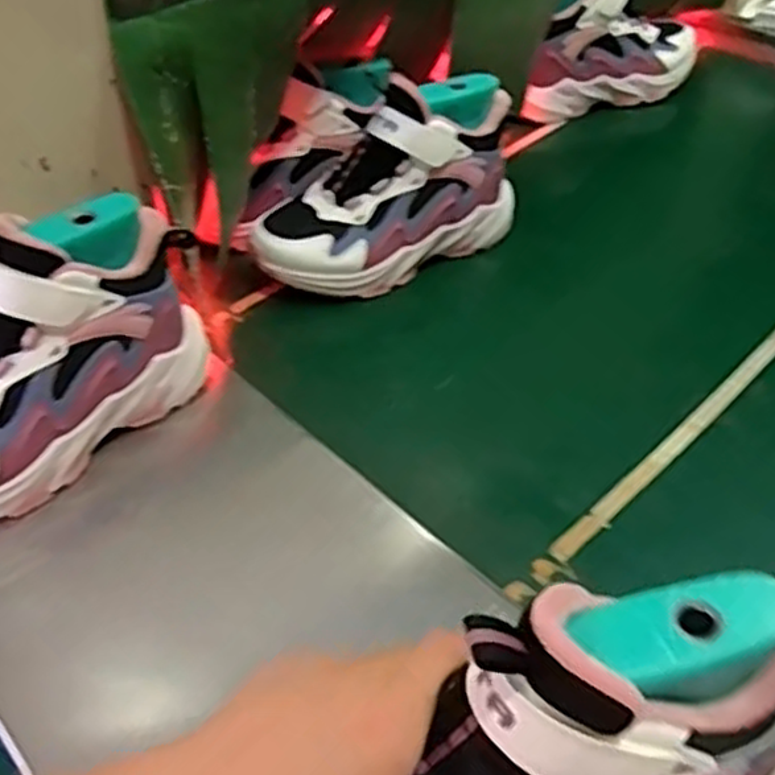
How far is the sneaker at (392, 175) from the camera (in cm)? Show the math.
Opposite edges: (496, 78), (301, 290)
Actual span across the view ≈ 22.7 cm
Apparent span = √((496 − 301)² + (290 − 78)²) = 288 px
Focal length ≈ 870 px
Distance = focal length × actual span ÷ apparent span = 870 × 22.7 ÷ 288 = 68.6 cm
